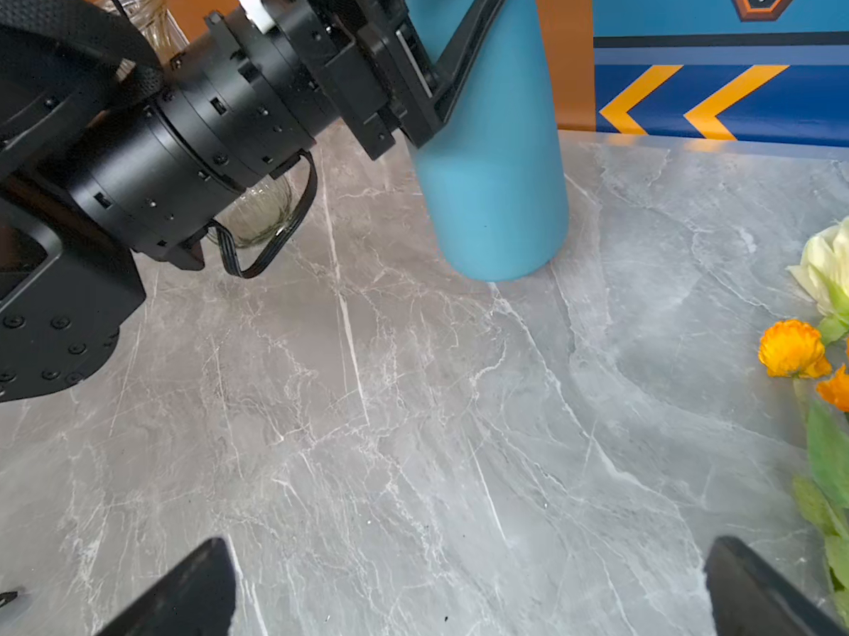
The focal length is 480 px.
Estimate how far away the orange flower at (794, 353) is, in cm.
28.3
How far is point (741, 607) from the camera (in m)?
0.08
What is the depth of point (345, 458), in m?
0.34
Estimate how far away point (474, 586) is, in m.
0.28
